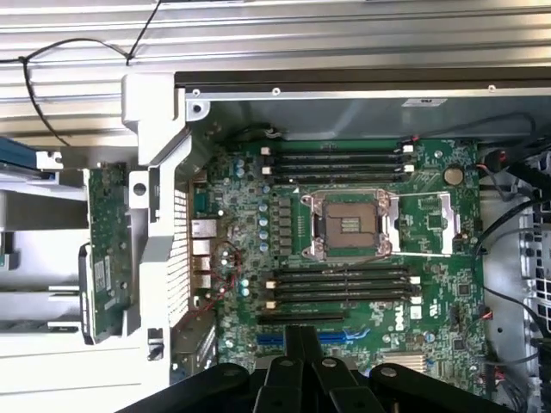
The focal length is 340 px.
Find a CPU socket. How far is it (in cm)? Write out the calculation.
Pixel: (350, 219)
Endpoints: (311, 226), (393, 223)
Size in pixels = √((393 - 311)² + (226 - 223)²) = 82 px
Actual size ≈ 8.6 cm
Depth = focal length × actual size / size in pixels = 340 × 8.6 / 82 = 35.7 cm
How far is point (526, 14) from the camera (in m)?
0.38
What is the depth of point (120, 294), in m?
0.33
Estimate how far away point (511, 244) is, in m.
0.38
